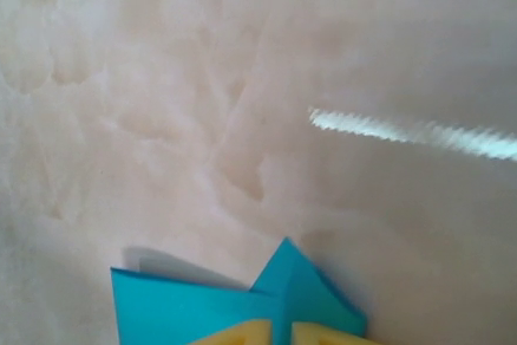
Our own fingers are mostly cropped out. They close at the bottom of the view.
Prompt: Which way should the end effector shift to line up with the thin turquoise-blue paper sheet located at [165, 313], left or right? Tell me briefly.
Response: Pretty sure it's left.

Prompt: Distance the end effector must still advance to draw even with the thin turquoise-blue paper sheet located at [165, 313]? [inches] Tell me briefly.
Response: Still 0.8 in.

